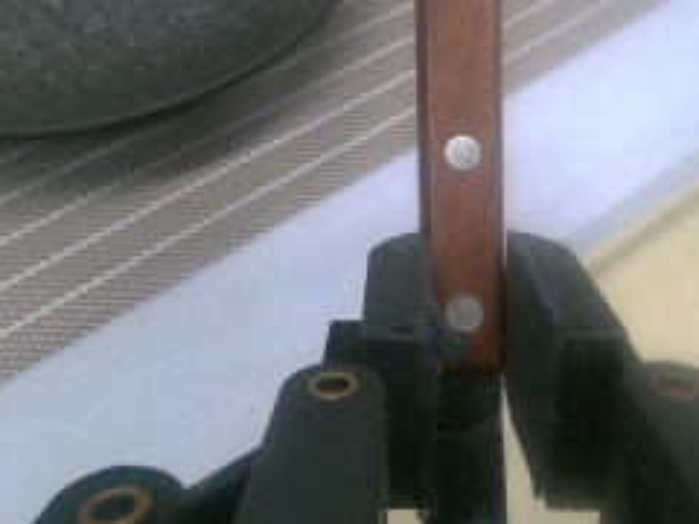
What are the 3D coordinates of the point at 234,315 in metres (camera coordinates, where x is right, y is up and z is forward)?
(-0.032, -0.015, 0.179)

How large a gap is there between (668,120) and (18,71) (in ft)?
0.691

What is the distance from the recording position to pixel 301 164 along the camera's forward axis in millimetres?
200

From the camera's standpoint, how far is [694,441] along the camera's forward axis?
61 millimetres

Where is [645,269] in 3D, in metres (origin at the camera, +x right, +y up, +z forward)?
(0.090, -0.002, 0.185)

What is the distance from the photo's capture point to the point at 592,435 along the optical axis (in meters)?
0.075

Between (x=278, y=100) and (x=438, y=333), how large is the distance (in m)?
0.135

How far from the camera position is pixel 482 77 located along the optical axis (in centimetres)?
9.6

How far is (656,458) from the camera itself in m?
0.061

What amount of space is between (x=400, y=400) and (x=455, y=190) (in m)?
0.036

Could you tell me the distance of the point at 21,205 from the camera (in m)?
0.191

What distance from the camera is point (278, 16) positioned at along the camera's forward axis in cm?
19.9

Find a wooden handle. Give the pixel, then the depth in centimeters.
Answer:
(458, 149), 9.7 centimeters

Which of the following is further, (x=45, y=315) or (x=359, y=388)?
(x=45, y=315)

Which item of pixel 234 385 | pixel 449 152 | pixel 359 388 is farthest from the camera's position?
pixel 234 385

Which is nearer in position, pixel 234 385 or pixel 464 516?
pixel 464 516

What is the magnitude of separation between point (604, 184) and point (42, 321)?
0.571ft

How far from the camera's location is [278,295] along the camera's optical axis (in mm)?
183
